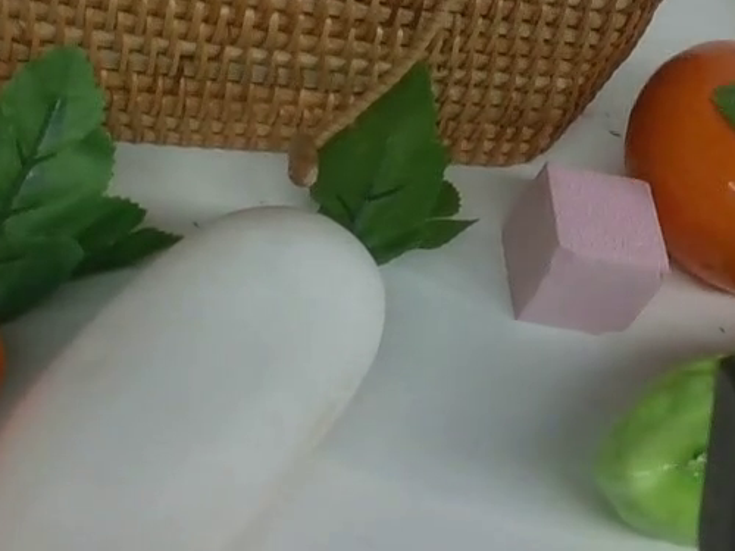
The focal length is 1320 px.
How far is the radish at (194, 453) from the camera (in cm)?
28.2
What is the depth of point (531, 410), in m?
0.369
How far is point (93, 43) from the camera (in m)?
0.347
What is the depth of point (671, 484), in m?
0.328
